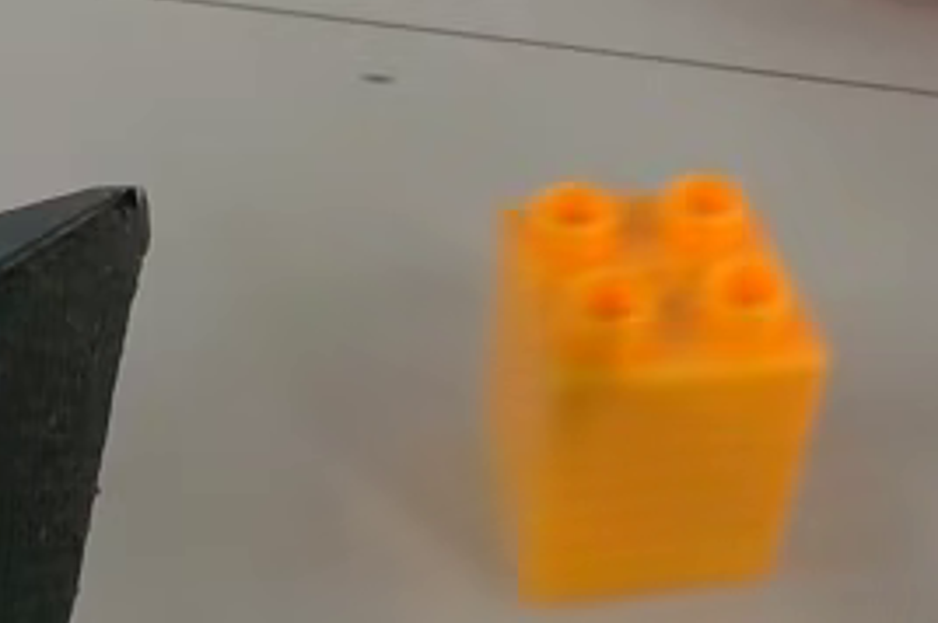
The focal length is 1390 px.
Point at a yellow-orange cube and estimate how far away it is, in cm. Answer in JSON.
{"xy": [663, 362], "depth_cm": 15.7}
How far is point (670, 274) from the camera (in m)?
0.169
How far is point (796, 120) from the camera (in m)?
0.267
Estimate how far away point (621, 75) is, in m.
0.277
